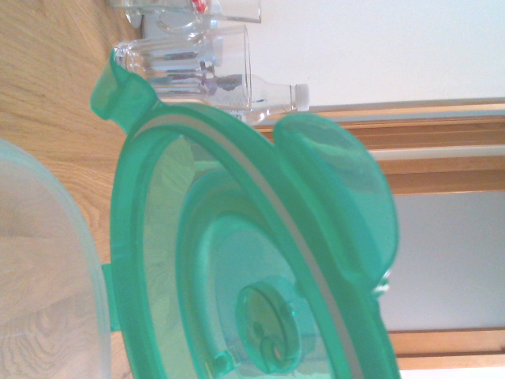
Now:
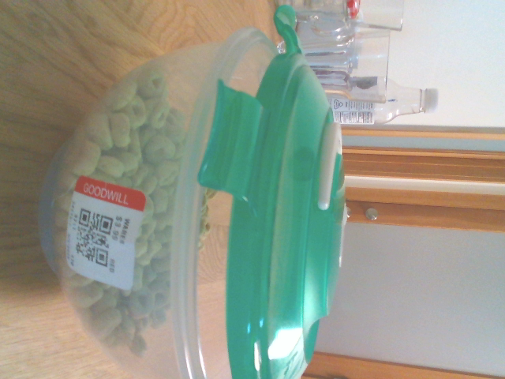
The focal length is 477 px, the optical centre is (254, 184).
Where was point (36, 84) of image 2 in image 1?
out of view
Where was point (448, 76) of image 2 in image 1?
[321, 59]
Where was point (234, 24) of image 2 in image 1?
[33, 38]
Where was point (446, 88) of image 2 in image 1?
[321, 71]
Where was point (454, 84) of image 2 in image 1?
[328, 65]
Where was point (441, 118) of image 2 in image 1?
[320, 99]
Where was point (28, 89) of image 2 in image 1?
out of view
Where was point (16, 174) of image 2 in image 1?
out of view
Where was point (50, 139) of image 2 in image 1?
out of view
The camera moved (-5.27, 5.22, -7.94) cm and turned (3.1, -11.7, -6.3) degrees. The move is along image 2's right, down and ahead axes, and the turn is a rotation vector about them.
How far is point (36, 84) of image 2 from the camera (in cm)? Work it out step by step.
Match in image 1: out of view, so can't triangulate
Estimated depth ≈ 20.5 cm
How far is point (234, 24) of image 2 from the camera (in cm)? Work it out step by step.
Match in image 1: (33, 38)
Lens distortion: small
Without the rotation = (33, 38) rotated by (-3.1, 11.7, 6.3) degrees = (159, 58)
Shift in x = 159 - 234 = -75 px
Pixels from centre = 159 - 254 = -95 px
Depth = (focal length * move right - pixels from centre * move ahead) / shift = (477 * (-5.27) - (-95) * (-7.94)) / (-75) = (-2513.79 - 754.3) / (-75) = -3268.09 / (-75) = 43.6 cm
